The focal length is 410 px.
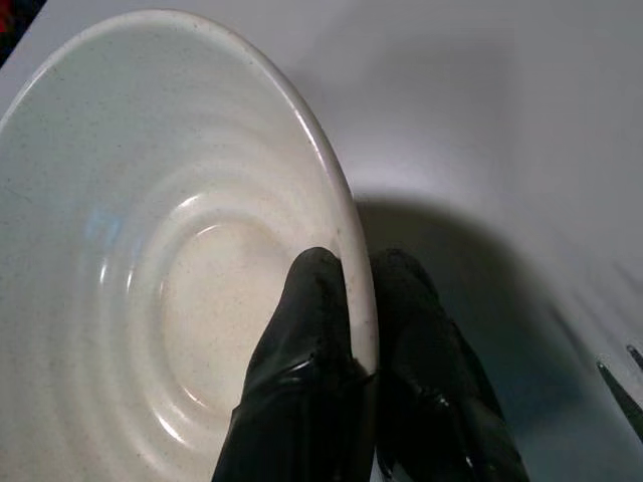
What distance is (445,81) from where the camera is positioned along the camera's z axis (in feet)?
0.467

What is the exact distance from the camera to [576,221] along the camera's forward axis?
0.112 m

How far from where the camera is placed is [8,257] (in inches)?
5.99

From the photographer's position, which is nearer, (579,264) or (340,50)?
(579,264)

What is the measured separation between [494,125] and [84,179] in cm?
14.7

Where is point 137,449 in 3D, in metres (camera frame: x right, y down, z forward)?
(-0.066, 0.076, 0.145)

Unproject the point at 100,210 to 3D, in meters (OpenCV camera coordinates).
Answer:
(-0.086, -0.010, 0.158)

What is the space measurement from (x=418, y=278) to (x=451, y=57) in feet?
0.333

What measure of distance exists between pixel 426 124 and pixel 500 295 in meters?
0.064

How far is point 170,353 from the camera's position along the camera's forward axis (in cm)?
15.3

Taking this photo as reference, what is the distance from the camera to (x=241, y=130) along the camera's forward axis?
12.2 cm

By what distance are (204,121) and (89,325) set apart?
0.320 feet

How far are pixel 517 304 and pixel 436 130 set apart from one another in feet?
0.209

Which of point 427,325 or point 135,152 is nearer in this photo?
point 427,325

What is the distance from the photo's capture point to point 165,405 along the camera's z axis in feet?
0.488

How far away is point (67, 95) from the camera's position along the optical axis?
13.0 centimetres

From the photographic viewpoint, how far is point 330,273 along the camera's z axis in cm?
7.4

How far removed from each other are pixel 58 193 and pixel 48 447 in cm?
9.2

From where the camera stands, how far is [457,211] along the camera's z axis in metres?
0.131

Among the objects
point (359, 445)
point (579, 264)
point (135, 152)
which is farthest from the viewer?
point (135, 152)

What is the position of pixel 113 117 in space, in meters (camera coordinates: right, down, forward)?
(-0.071, -0.040, 0.138)

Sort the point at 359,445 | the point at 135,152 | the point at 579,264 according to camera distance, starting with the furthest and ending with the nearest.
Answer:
the point at 135,152, the point at 579,264, the point at 359,445
